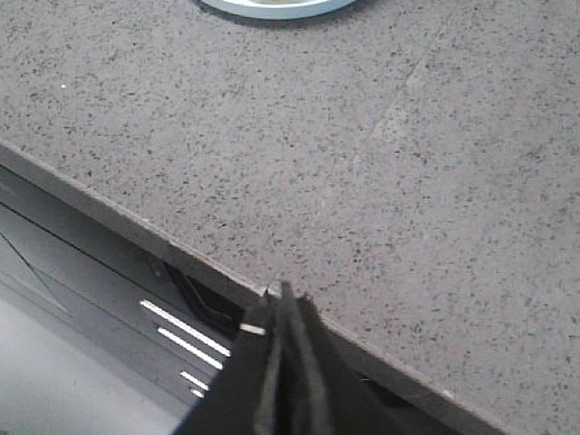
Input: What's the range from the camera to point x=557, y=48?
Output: 39.7 cm
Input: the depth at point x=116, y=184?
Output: 35.2 cm
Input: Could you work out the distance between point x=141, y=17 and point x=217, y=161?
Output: 12.6 cm
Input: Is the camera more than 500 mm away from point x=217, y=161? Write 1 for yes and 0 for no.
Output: 0
